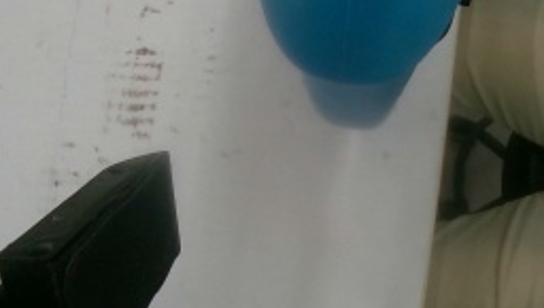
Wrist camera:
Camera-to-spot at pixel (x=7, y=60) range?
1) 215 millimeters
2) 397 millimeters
2
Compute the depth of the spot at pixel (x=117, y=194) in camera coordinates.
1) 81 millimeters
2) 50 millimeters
1
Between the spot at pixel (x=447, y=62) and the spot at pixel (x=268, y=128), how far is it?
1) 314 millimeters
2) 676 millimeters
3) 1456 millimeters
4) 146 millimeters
4
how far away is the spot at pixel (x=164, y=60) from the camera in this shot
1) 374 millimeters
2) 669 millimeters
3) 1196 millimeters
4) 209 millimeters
1
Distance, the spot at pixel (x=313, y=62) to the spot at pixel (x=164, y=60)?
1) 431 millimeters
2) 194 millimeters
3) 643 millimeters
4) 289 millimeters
4
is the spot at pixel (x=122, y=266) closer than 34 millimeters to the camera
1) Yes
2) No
2
